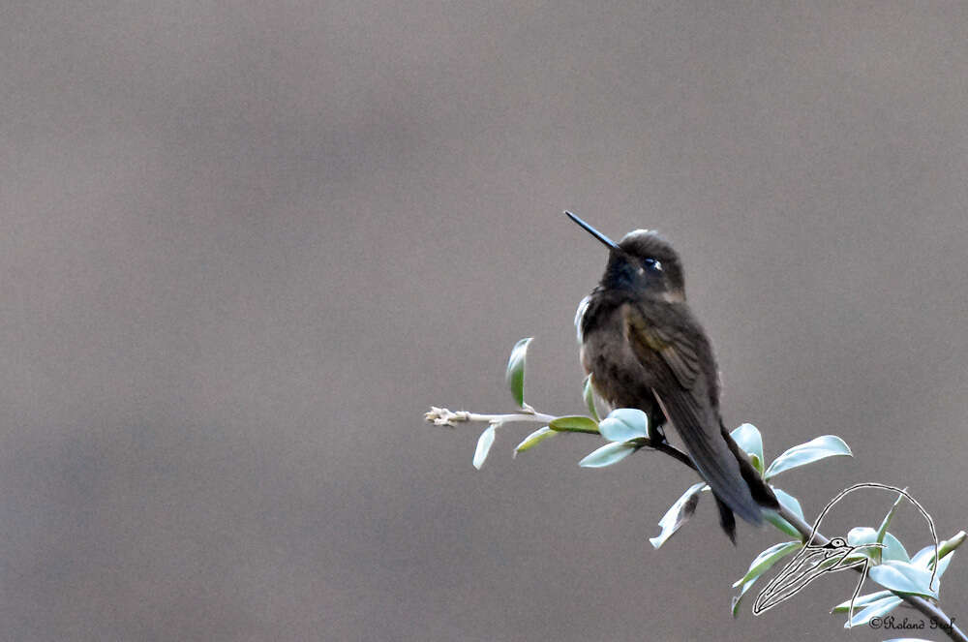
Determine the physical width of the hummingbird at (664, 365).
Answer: My estimate is 4.2 cm.
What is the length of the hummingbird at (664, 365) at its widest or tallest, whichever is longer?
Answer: Estimated 12.4 cm.
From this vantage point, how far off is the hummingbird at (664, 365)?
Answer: About 50.5 cm from the camera.
